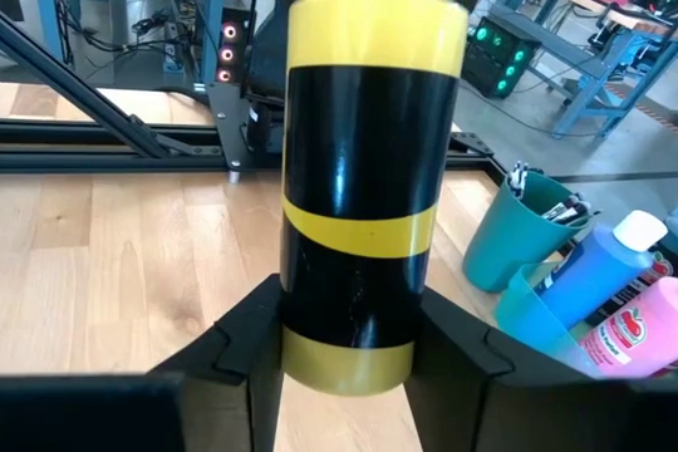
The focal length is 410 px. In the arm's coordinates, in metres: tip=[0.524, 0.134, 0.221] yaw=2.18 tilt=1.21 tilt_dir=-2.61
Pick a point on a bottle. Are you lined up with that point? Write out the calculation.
Bottle: pixel (368, 188)
Going straight down, the gripper lands at: (343, 293)
Error right in the picture ≈ -0.008 m, after correcting for the viewing angle (in raw pixels, the point is right of the landing spot)
Error up in the picture ≈ -0.009 m, after correcting for the viewing angle (in raw pixels, the point is above the landing spot)
Picture right, in the arm's axes = (cos(yaw), sin(yaw)) = (cos(2.18), sin(2.18)) = (-0.572, 0.820)
Picture up, in the arm's axes = (-sin(yaw), cos(yaw)) = (-0.820, -0.572)
Move = error right × picture right + error up × picture up = -0.008 × (-0.572, 0.820) + (-0.009) × (-0.820, -0.572) = (0.012, -0.001) m
New position = tip + move = (0.524, 0.134) + (0.012, -0.001) = (0.536, 0.133) m
Length of the move = √(0.012² + (-0.001)²) = 0.012 m
Lined up (within 0.02 m)? 0.012 < 0.02, so yes
